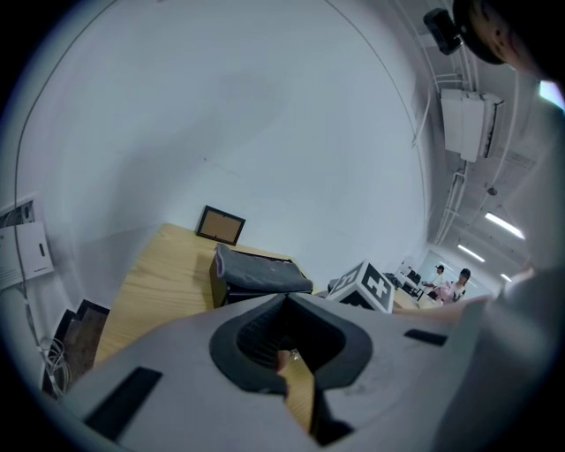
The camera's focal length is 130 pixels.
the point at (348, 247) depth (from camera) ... 89.9 centimetres
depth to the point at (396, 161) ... 80.4 centimetres
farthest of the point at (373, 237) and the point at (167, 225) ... the point at (373, 237)
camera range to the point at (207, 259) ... 34.8 centimetres
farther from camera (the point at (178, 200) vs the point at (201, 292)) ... the point at (178, 200)
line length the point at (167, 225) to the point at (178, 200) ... 9.3 centimetres
